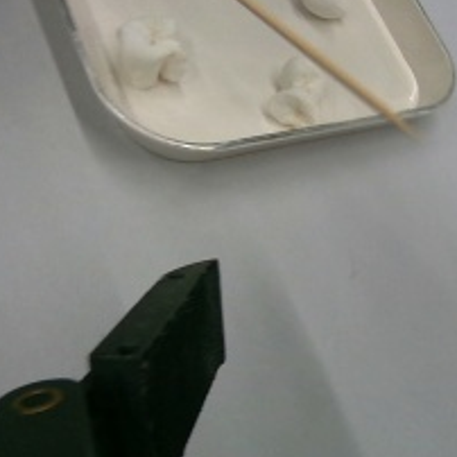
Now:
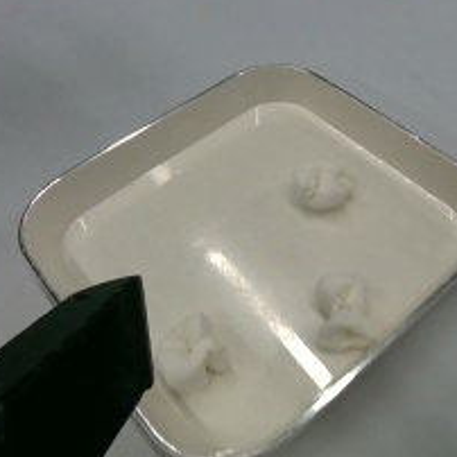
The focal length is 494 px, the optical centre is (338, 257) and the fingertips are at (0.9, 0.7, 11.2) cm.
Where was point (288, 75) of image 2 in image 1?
out of view
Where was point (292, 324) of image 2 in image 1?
[246, 84]
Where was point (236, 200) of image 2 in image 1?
out of view
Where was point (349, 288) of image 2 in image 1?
[315, 77]
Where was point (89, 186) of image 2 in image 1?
out of view
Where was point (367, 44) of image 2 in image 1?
out of view
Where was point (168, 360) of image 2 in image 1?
[131, 35]
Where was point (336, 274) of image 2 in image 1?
[308, 62]
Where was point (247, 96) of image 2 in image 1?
out of view
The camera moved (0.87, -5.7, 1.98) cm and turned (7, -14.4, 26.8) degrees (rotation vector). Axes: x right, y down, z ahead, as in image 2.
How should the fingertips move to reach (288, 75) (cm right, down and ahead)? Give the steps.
Same point in image 1: out of view, so can't triangulate
Depth ≈ 24.4 cm
Right of the camera = (x - centre x) * depth / focal length = (288 - 338) * 24.4 / 494 = -2.5 cm
Down from the camera = (y - centre y) * depth / focal length = (75 - 257) * 24.4 / 494 = -9.0 cm
From the fingertips = (right, down, depth) - fingertips = (-2.5, -9.0, 24.4) - (0.9, 0.7, 11.2) = (-3.4, -9.7, 13.2) cm
Between the fingers? no
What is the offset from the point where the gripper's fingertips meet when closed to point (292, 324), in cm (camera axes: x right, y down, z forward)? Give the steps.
Same point in image 1: (246, 84)
Lens distortion: small
Without the rotation = (246, 84) rotated by (-7, 14.4, -26.8) degrees = (317, 180)
Shift in y = 180 - 324 = -144 px
Pixels from centre = 180 - 257 = -77 px
Depth = (focal length * move down - pixels from centre * move ahead) / shift = (494 * (-5.7) - (-77) * 1.98) / (-144) = (-2815.8 - (-152.46)) / (-144) = -2663.34 / (-144) = 18.5 cm
Right of the camera = (x - centre x) * depth / focal length = (292 - 338) * 18.5 / 494 = -1.7 cm
Down from the camera = (y - centre y) * depth / focal length = (324 - 257) * 18.5 / 494 = 2.5 cm
From the fingertips = (right, down, depth) - fingertips = (-1.7, 2.5, 18.5) - (0.9, 0.7, 11.2) = (-2.6, 1.8, 7.3) cm
Between the fingers? no
